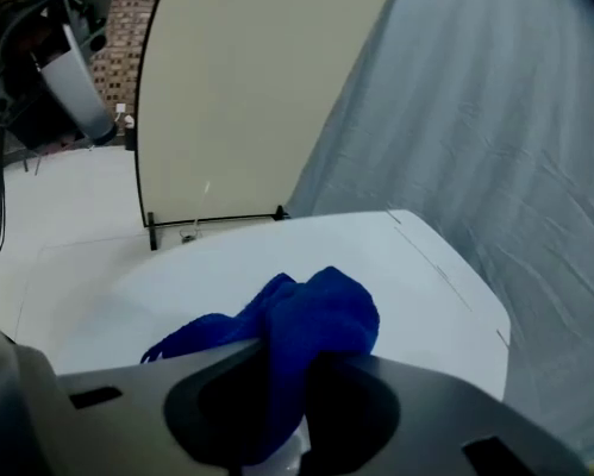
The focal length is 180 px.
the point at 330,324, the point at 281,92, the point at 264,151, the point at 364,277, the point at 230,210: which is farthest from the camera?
the point at 230,210

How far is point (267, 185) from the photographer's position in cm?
97.4

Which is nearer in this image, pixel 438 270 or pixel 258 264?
pixel 258 264

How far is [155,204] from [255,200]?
52.0 cm

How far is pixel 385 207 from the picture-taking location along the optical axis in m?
0.676

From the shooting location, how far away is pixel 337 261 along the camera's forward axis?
0.217 metres

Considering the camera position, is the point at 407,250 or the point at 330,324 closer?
the point at 330,324

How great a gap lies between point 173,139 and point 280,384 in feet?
2.725

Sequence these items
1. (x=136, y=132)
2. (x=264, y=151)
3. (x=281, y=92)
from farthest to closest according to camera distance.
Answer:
(x=264, y=151) > (x=281, y=92) > (x=136, y=132)

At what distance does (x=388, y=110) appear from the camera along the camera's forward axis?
0.623 m

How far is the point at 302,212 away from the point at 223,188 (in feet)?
1.646

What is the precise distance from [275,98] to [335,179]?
476 millimetres

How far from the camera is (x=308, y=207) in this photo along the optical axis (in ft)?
3.576

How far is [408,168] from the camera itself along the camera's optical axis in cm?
58.4

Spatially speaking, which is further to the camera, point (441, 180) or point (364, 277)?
point (441, 180)

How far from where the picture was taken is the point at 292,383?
0.079 m

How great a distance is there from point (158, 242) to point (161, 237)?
1.31 inches

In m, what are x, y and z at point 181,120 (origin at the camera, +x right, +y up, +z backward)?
(-0.431, 0.457, -0.546)

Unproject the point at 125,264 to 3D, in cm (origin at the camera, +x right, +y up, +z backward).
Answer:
(-70.4, -10.1, -55.4)

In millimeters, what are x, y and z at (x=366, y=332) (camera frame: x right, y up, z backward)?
(42, -56, -97)

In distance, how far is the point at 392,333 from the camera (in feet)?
0.525

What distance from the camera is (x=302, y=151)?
3.117ft

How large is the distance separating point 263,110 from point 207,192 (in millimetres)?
458
